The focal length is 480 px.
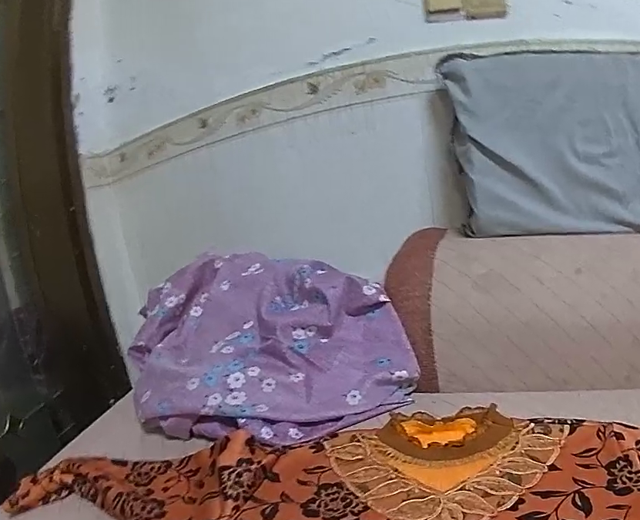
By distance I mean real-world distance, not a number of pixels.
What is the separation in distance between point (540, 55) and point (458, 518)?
2.595 ft

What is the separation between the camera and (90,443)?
0.71 meters

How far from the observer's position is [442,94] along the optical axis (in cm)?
92.3

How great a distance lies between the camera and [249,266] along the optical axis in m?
0.95

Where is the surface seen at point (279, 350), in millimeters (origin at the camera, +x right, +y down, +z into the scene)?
(-61, 130, 688)

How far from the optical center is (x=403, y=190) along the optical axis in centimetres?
98.5

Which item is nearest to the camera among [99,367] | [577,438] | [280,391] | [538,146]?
[577,438]

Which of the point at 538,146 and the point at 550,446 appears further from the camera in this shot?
the point at 538,146

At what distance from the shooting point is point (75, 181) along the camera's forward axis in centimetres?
119.5

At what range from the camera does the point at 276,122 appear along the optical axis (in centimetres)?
107.4

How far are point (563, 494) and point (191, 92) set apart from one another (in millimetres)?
1174

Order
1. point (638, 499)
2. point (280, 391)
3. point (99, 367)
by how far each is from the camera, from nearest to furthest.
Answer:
1. point (638, 499)
2. point (280, 391)
3. point (99, 367)

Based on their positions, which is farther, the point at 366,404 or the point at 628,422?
the point at 366,404

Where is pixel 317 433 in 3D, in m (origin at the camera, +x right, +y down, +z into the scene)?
(-0.007, 0.225, 0.597)

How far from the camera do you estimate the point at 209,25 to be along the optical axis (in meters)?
1.10

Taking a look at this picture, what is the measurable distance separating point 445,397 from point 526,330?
0.515 feet

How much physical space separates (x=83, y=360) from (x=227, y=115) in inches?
28.62

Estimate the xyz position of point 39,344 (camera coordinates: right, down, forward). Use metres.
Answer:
(-0.732, 0.158, 1.057)

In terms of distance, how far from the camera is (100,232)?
4.137 feet

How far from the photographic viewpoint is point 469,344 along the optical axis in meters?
0.68

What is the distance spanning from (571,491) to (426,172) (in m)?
0.72

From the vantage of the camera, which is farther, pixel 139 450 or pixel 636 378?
pixel 139 450

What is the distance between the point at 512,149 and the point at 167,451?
0.74 m
